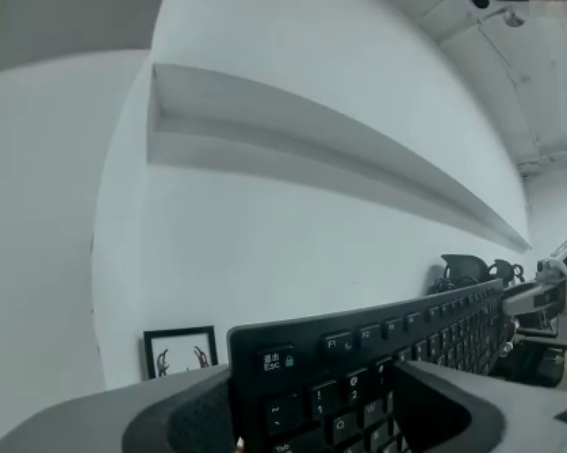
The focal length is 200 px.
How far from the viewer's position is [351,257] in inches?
23.86

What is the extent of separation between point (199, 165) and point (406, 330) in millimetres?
530

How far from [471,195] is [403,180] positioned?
457 mm

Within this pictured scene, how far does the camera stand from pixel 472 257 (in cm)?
73.1

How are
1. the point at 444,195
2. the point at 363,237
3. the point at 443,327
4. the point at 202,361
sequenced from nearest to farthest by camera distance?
the point at 443,327, the point at 202,361, the point at 363,237, the point at 444,195

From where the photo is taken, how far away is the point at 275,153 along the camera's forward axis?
0.58m

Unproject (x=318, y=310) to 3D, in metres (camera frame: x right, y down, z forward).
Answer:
(0.094, 0.233, 0.528)

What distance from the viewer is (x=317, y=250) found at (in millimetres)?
566

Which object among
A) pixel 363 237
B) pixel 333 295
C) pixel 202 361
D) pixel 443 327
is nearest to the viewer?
pixel 443 327

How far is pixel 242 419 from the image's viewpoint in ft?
0.22

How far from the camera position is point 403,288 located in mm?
678

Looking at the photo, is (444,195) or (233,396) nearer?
(233,396)

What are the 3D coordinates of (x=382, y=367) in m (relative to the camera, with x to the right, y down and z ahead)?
(0.051, 0.074, 0.083)

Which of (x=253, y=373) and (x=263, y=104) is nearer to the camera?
(x=253, y=373)

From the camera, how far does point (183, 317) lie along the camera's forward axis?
0.41 m

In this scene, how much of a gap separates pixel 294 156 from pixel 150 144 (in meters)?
0.37

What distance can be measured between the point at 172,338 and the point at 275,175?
0.47 m

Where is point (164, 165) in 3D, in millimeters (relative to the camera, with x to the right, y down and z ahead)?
(-279, -147, 464)

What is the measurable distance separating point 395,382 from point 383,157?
0.73 m

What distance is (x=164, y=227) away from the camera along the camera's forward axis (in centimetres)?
43.8

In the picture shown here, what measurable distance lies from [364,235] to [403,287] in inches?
11.21

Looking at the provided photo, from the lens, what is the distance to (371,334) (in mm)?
88

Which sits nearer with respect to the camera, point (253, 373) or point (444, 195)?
point (253, 373)
